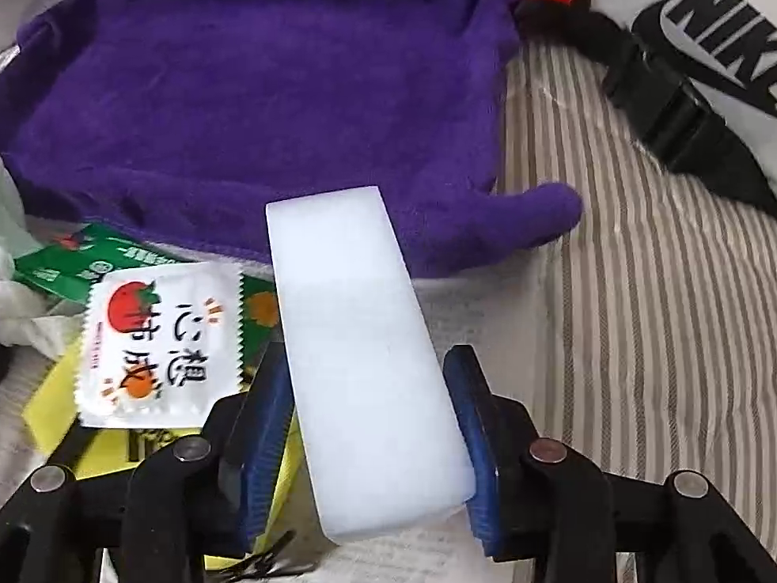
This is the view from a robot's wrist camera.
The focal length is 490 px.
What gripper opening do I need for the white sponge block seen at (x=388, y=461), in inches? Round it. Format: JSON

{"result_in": 1}

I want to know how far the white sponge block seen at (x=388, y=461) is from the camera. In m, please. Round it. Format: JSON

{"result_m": 0.08}

